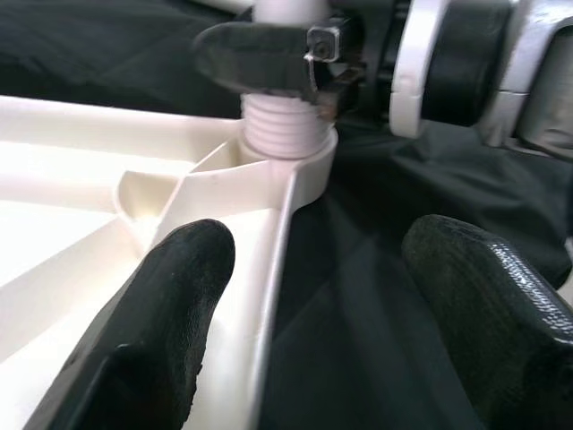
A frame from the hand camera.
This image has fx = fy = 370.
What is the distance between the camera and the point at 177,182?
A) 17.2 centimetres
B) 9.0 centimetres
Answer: A)
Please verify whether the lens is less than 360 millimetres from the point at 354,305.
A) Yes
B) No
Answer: A)
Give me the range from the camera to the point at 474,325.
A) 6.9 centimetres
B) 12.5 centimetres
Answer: A)
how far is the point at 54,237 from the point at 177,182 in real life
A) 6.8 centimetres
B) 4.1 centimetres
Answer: A)
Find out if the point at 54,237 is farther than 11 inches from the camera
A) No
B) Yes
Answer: A)
